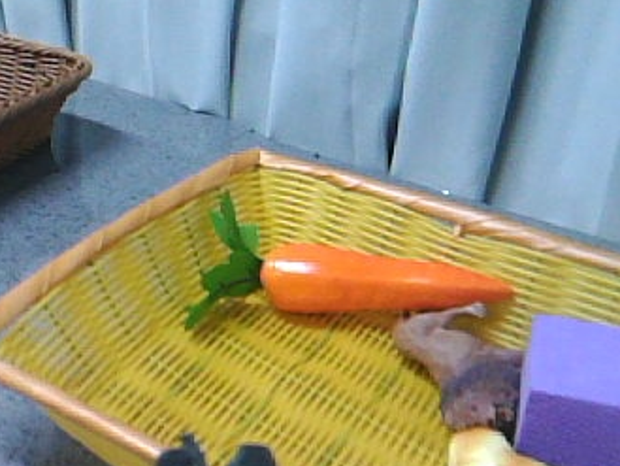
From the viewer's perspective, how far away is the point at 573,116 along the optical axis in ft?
2.282

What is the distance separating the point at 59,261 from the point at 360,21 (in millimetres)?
338

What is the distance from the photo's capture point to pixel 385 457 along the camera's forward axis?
456 millimetres

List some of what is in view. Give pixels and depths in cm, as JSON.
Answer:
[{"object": "purple block", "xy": [592, 395], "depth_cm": 42.6}, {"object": "yellow basket", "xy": [163, 395], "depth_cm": 47.2}, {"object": "carrot", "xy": [379, 283], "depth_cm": 53.1}]

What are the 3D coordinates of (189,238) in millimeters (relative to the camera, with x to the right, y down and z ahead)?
(-72, 3, 549)

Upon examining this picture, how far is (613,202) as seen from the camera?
69.2cm

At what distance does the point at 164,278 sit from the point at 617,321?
0.820 feet

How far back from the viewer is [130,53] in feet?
2.810

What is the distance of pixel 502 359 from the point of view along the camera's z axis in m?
0.489

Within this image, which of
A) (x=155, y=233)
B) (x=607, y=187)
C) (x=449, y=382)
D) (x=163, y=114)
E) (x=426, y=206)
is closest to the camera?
(x=449, y=382)

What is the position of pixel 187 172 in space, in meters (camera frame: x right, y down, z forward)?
(-0.098, -0.048, 0.731)

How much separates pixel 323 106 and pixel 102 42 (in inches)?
9.77

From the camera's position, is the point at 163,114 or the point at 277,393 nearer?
the point at 277,393

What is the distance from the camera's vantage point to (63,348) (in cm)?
45.3

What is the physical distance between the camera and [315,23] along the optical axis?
719 millimetres

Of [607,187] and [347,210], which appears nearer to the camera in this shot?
[347,210]

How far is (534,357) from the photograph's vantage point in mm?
447

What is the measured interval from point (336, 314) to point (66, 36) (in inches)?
19.02
